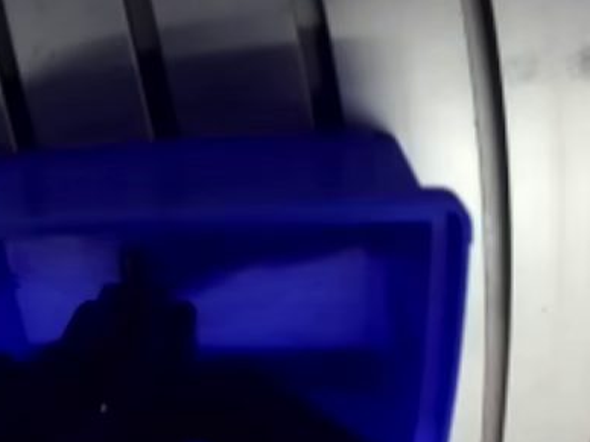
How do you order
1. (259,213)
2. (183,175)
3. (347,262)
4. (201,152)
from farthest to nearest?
(347,262) → (201,152) → (183,175) → (259,213)

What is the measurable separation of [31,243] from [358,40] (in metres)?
0.129

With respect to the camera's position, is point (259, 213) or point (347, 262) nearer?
point (259, 213)

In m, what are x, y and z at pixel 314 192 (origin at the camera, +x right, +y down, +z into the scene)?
(0.004, -0.006, 0.113)

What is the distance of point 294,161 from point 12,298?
12.6 centimetres

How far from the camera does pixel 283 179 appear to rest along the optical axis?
0.404 ft

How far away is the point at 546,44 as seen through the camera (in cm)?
16.0

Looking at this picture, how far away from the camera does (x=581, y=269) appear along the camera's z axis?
0.184 meters

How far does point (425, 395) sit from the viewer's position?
0.123 meters

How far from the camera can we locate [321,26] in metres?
0.170

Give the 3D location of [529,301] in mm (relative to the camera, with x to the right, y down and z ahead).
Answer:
(82, 27, 189)

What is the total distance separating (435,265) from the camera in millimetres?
111

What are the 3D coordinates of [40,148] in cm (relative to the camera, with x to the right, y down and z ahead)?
(-8.5, -2.5, 18.1)

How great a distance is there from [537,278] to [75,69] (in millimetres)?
167

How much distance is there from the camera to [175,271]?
19.1 centimetres

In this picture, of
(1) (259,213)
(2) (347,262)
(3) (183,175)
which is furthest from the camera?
(2) (347,262)

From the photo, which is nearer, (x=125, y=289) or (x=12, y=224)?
(x=12, y=224)

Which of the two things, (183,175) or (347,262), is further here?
(347,262)

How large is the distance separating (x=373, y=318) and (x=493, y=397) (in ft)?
0.217

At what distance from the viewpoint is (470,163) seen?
17.5cm

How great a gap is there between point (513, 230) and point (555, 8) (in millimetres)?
72

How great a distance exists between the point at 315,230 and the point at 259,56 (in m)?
0.056

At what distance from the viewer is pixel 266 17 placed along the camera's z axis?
0.538 feet
